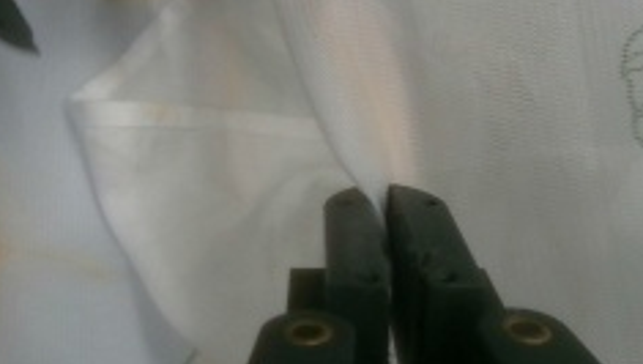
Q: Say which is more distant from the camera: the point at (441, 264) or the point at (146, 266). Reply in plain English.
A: In terms of distance to the camera, between the point at (441, 264) and the point at (146, 266) the larger belongs to the point at (146, 266).
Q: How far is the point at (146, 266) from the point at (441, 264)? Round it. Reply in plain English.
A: The real-world distance between the point at (146, 266) and the point at (441, 264) is approximately 12 cm.
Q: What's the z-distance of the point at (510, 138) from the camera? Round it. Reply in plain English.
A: The point at (510, 138) is at a depth of 18 cm.
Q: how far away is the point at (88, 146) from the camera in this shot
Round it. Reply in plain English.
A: The point at (88, 146) has a depth from the camera of 19 cm.
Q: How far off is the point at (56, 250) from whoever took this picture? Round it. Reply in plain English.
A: The point at (56, 250) has a depth from the camera of 18 cm.
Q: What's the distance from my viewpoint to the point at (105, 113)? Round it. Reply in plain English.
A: The camera depth at the point at (105, 113) is 19 cm.
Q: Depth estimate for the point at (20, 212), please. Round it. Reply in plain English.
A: The camera sees the point at (20, 212) at a depth of 18 cm.
